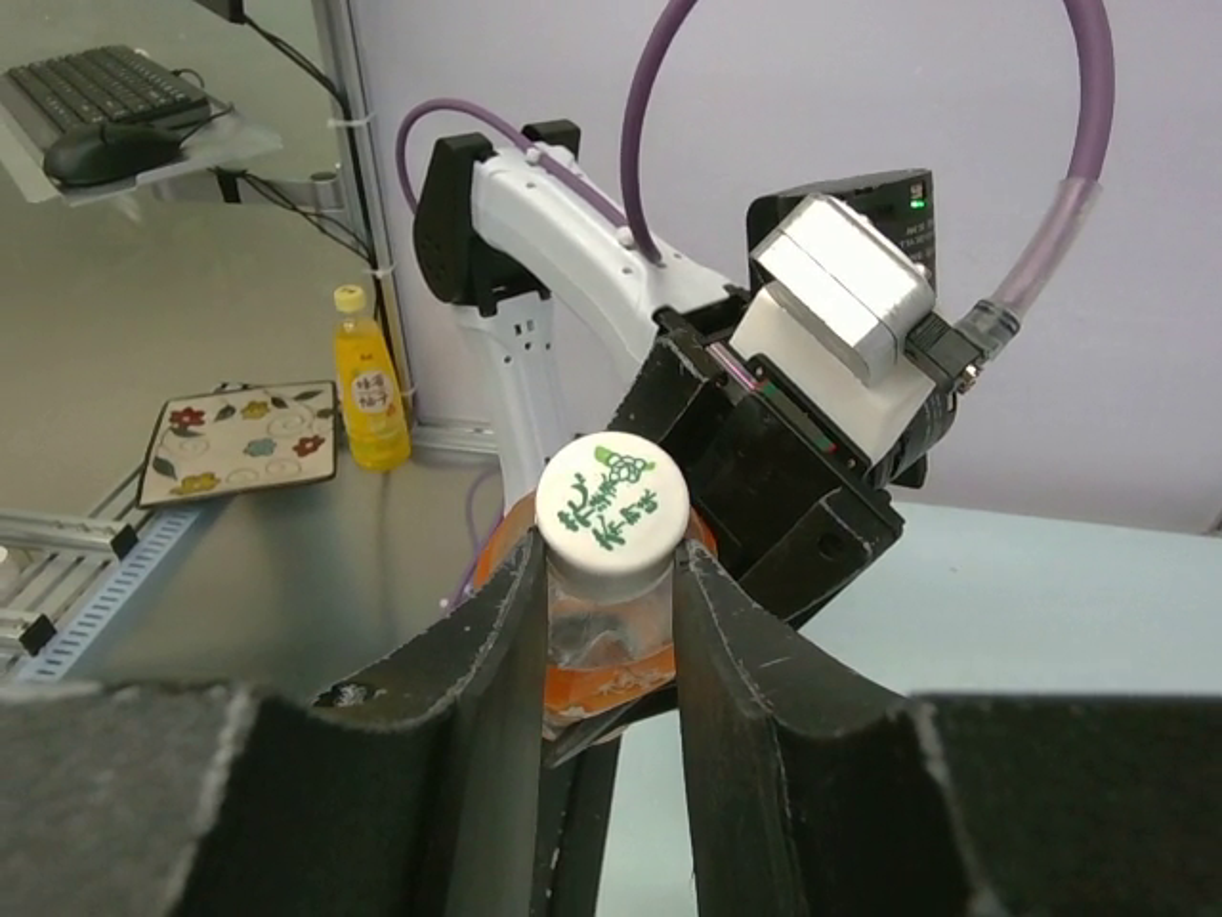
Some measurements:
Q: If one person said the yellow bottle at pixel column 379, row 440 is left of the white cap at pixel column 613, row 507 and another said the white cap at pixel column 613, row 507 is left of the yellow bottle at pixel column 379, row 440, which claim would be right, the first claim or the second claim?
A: the first claim
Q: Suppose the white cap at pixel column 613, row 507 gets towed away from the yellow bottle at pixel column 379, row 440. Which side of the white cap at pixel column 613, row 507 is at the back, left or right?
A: left
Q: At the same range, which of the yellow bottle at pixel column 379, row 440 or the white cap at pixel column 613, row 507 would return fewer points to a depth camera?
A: the white cap
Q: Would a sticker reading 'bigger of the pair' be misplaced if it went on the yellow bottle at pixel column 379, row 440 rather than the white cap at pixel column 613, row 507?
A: no
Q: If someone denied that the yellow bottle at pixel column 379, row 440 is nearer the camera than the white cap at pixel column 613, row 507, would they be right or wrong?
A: right
